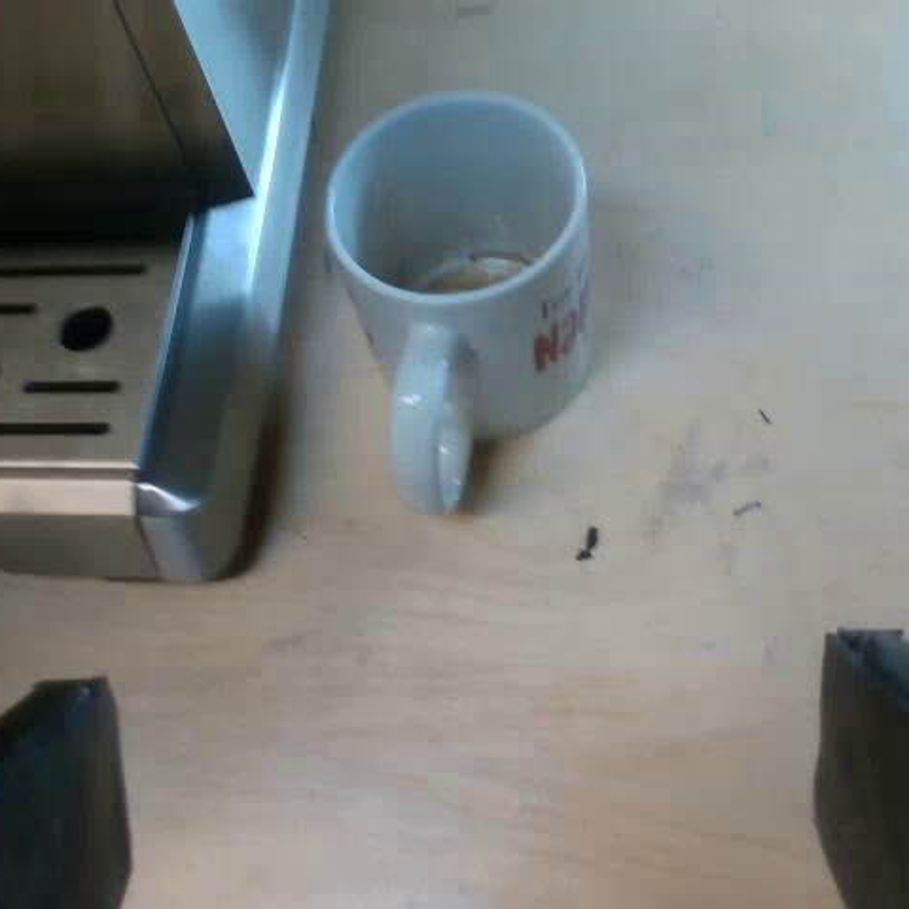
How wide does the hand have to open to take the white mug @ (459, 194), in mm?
74 millimetres
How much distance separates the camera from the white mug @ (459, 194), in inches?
15.8 inches
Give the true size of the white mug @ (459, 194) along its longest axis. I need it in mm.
118 millimetres
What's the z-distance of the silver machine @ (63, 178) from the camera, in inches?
16.4 inches
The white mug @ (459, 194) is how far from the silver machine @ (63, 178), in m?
0.143 metres
